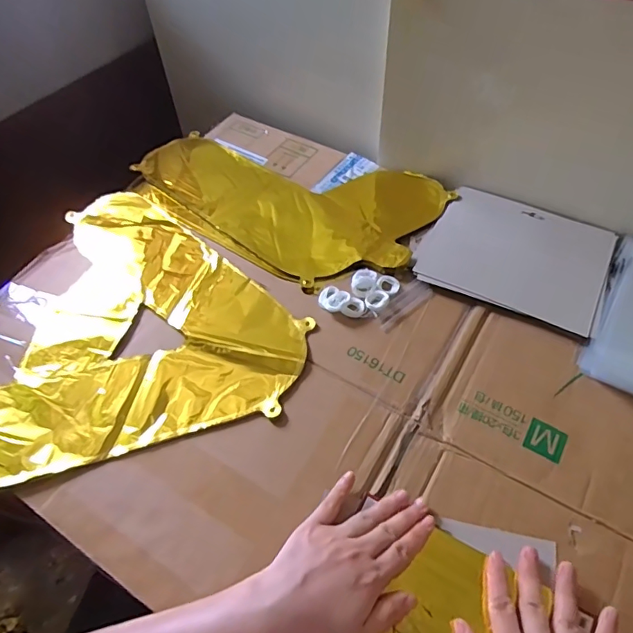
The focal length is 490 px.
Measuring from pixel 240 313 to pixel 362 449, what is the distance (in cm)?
20.1

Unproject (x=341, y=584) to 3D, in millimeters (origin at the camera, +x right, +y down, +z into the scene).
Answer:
(18, 194, 359)

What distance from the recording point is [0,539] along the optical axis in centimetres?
88.3

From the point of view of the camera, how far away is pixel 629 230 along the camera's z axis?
23.65 inches

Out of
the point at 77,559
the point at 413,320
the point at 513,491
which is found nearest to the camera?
the point at 513,491

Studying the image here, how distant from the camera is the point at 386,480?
0.44 metres

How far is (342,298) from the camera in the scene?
54.7cm

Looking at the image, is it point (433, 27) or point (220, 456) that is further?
point (433, 27)

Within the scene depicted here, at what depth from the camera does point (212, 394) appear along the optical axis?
1.611ft

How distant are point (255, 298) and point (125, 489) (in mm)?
233

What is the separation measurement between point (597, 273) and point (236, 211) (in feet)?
1.45

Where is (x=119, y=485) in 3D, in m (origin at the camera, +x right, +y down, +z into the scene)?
(-0.176, 0.151, 0.443)

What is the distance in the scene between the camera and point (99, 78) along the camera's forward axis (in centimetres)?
94.2

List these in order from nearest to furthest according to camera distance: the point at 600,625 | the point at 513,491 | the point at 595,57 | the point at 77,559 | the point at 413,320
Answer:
the point at 600,625
the point at 513,491
the point at 413,320
the point at 595,57
the point at 77,559

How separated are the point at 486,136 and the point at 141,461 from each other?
58.4 cm

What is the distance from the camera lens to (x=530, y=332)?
1.735ft

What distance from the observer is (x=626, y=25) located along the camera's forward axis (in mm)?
588

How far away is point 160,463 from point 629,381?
0.46 meters

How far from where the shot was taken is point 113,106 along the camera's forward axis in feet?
3.14

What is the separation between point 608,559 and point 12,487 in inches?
19.89

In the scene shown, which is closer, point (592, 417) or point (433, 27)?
point (592, 417)

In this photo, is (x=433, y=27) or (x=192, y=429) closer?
(x=192, y=429)

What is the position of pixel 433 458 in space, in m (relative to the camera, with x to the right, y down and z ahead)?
(0.107, 0.129, 0.451)
